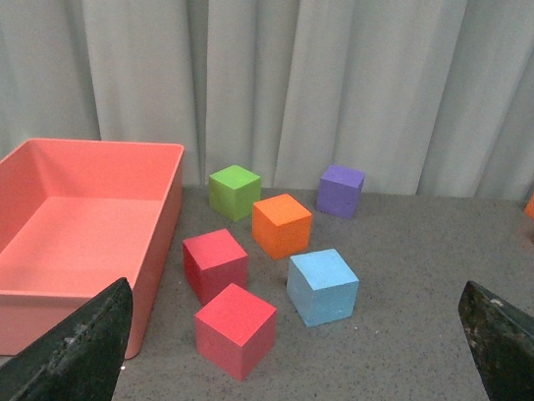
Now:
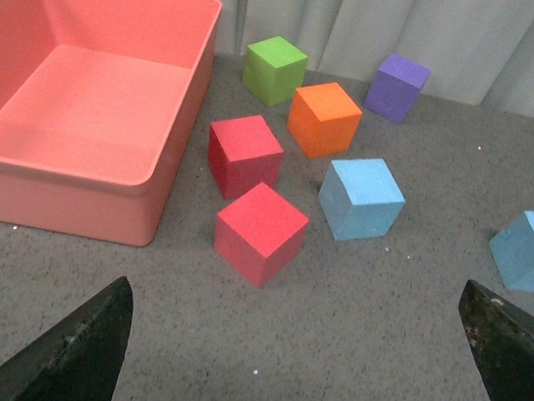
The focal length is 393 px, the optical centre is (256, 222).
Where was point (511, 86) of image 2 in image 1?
[437, 175]
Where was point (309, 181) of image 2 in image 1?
[277, 279]
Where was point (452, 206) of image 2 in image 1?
[408, 281]
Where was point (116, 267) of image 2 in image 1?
hidden
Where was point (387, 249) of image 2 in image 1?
[355, 327]
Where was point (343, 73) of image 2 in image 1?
[294, 186]
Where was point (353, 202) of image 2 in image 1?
[314, 288]
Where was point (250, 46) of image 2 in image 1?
[211, 176]
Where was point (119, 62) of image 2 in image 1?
[100, 204]
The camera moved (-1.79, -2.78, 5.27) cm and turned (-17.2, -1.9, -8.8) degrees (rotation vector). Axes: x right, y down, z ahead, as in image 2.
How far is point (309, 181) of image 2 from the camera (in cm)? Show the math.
In image 1: (277, 279)
Lens distortion: small
Corrected for the turn = (277, 279) rotated by (17.2, 1.9, 8.8) degrees = (290, 164)
Disparity in x = 290 − 309 = -19 px
Pixels from centre = 290 − 256 = 34 px
Depth = (focal length × move right − pixels from centre × move ahead) / disparity = (393 × (-1.79) − 34 × 5.27) / (-19) = (-703.47 − 179.18) / (-19) = -882.65 / (-19) = 46.5 cm
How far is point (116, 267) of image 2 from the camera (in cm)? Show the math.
In image 1: hidden, so can't triangulate
Depth by eye ≈ 35.4 cm
